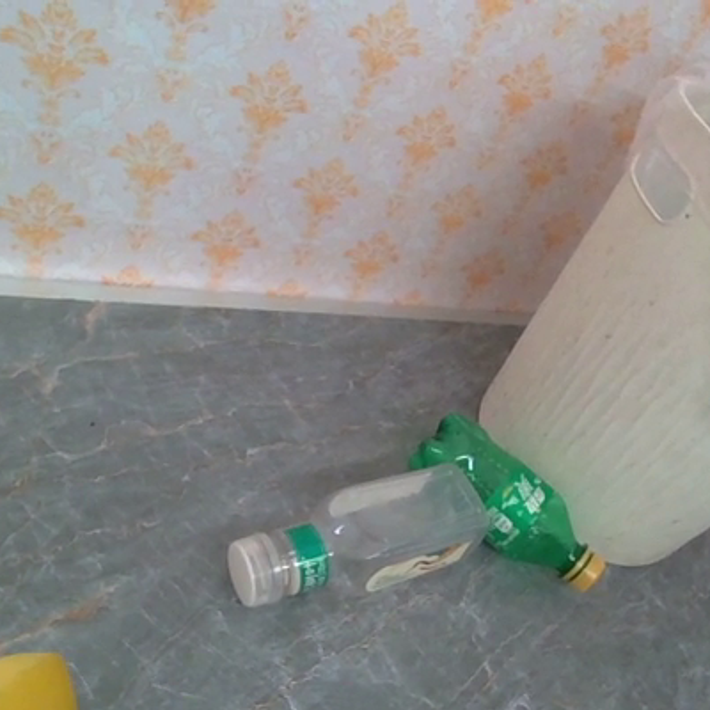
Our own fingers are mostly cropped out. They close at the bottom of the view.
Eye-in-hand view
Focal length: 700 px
Along the gripper's pointing direction, the green bottle lies ahead of the fingertips by 347 mm.
To bring the tool in line with the green bottle, nudge it right.
